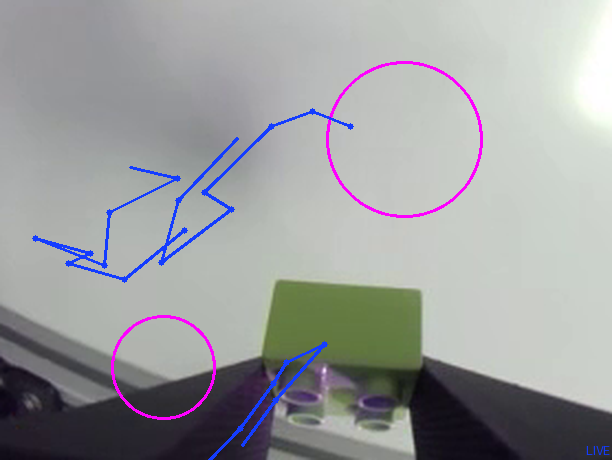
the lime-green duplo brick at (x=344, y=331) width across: 3.2 centimeters
